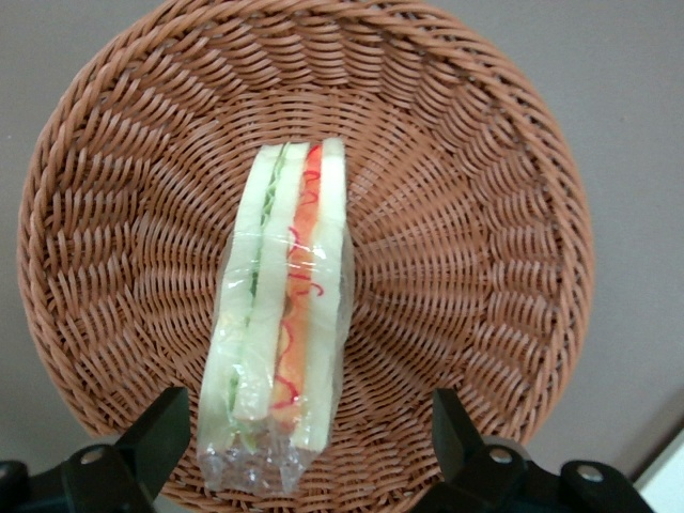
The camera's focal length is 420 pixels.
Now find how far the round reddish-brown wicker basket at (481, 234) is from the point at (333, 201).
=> Around 10.1 cm.
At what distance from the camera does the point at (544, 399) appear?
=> Around 21.4 cm.
